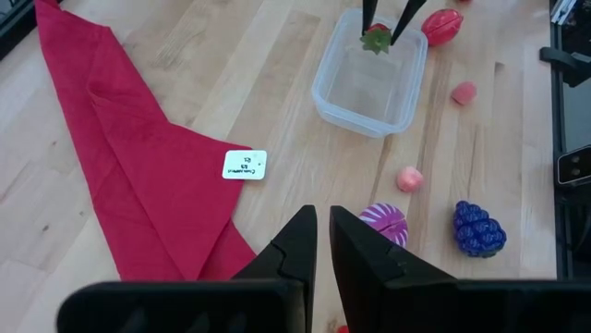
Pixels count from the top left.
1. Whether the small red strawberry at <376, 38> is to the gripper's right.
Yes
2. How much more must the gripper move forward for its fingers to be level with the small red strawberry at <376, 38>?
295 mm
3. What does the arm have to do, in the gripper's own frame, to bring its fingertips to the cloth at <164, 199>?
Left by 153 mm, down by 83 mm and forward by 190 mm
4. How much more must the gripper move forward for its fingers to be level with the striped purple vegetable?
173 mm
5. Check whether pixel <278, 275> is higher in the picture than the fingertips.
No
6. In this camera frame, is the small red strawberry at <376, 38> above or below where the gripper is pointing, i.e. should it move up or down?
Up
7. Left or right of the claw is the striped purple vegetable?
Right
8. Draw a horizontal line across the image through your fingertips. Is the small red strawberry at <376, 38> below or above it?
Above
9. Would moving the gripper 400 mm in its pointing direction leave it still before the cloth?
No
